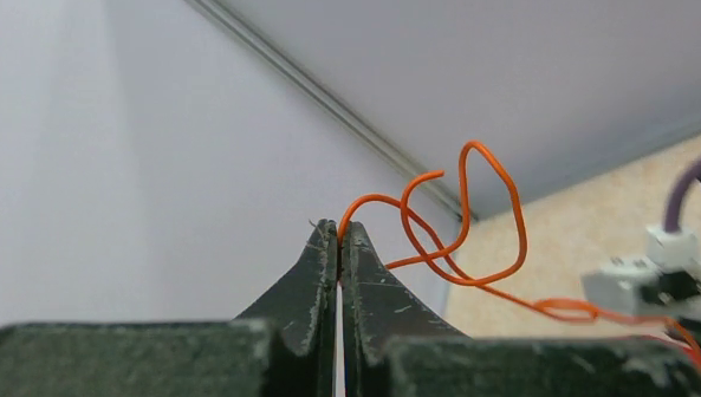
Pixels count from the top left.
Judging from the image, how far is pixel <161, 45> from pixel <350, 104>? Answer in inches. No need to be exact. Around 14 in, point to point.
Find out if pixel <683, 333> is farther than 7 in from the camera Yes.
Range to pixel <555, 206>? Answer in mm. 901 mm or so.
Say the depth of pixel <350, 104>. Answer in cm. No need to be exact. Approximately 101 cm.
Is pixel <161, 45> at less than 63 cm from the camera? No.
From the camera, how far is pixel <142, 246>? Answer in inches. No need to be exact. Pixel <142, 246> sits about 28 in away.
